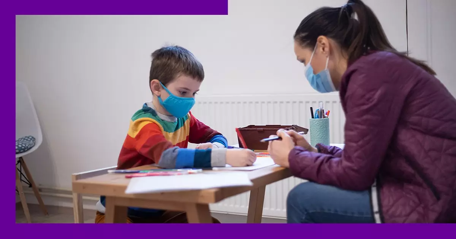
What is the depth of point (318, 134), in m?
1.34
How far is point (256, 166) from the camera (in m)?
0.99
